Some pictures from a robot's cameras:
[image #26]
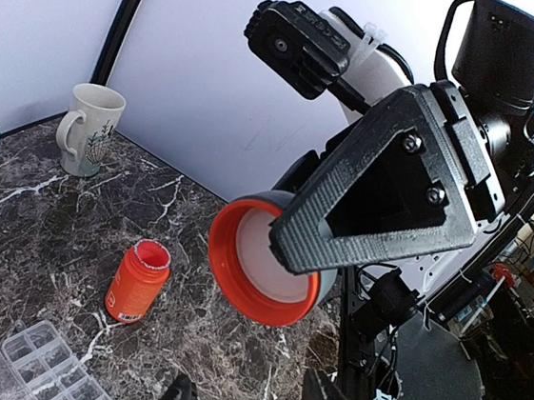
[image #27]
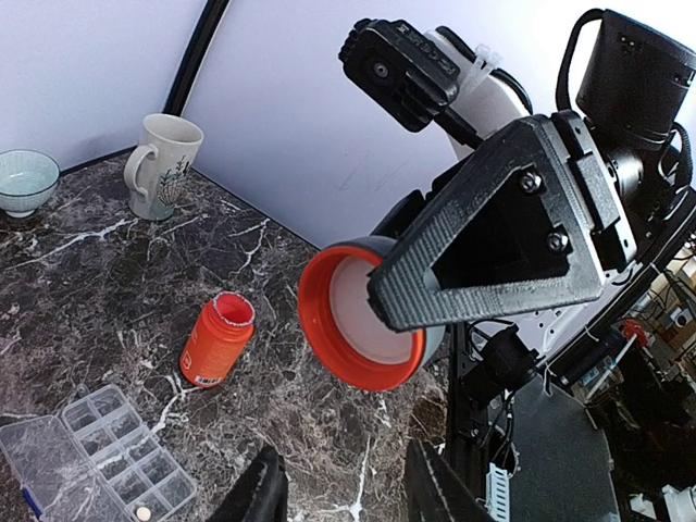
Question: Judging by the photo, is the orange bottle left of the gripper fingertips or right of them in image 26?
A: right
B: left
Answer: B

